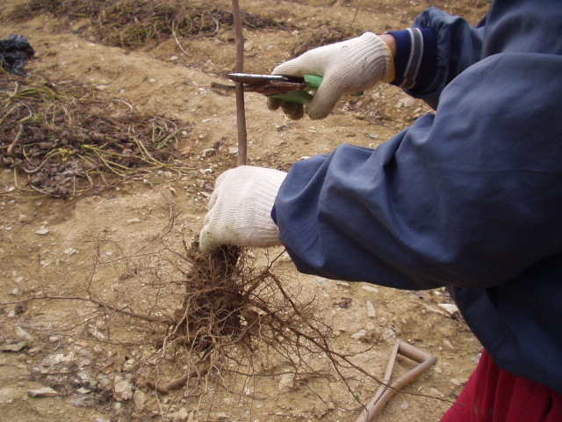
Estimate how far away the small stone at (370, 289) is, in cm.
234.0
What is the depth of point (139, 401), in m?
1.80
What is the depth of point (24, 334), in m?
1.99
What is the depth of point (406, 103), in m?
3.83
